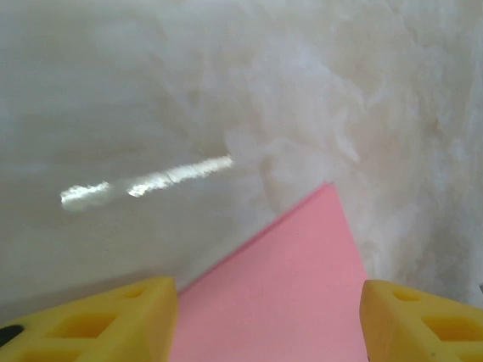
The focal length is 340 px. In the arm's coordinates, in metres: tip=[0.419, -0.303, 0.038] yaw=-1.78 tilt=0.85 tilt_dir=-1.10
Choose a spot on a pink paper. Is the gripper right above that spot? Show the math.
Pink paper: at (274, 309)
Going straight down, the gripper lands at: (227, 278)
Gap right in the picture ≈ 0.021 m
Gap up in the picture ≈ -0.015 m
Picture right, in the arm's axes = (cos(yaw), sin(yaw)) = (cos(-1.78), sin(-1.78)) = (-0.208, -0.978)
Picture up, in the arm's axes = (-sin(yaw), cos(yaw)) = (0.978, -0.208)
Move = gap right · picture right + gap up · picture up = 0.021 · (-0.208, -0.978) + (-0.015) · (0.978, -0.208) = (-0.019, -0.017) m
New position = tip + move = (0.419, -0.303) + (-0.019, -0.017) = (0.400, -0.320) m
Distance to move = √((-0.019)² + (-0.017)²) = 0.025 m
Lined up (within 0.02 m)? 0.025 ≥ 0.02, so no
